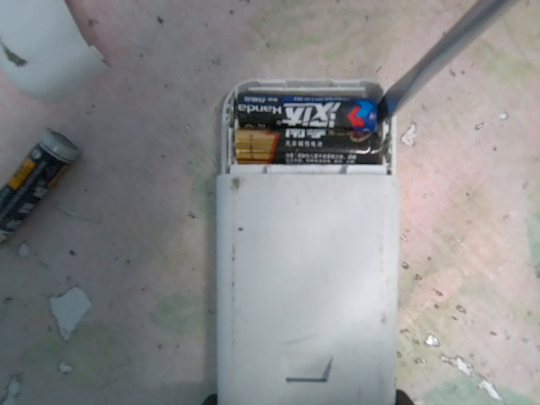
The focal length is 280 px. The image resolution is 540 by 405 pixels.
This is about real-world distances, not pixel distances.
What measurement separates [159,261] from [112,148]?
39 mm

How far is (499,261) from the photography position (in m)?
0.084

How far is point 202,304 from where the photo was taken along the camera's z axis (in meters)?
0.097

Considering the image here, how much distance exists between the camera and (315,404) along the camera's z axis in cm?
7.4

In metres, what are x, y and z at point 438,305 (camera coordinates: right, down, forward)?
(0.056, 0.032, 0.085)

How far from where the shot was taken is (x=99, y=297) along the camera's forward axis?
0.102m

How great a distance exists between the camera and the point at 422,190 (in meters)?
0.090

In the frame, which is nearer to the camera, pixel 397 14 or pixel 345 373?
pixel 345 373

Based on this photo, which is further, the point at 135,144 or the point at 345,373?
the point at 135,144

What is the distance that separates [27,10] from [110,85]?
26mm

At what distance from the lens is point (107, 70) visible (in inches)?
4.30

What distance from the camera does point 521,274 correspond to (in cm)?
8.2

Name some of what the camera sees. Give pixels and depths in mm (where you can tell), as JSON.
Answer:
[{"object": "black-and-gold battery", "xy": [304, 145], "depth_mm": 86}, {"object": "white remote control", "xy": [306, 292]}, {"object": "black-and-blue battery", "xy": [304, 114], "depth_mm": 87}]

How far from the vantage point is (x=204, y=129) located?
0.336 feet

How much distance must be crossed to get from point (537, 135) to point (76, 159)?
0.154 meters

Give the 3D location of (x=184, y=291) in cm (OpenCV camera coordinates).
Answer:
(-2.9, 2.9, 9.8)

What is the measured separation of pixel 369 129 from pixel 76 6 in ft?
0.345
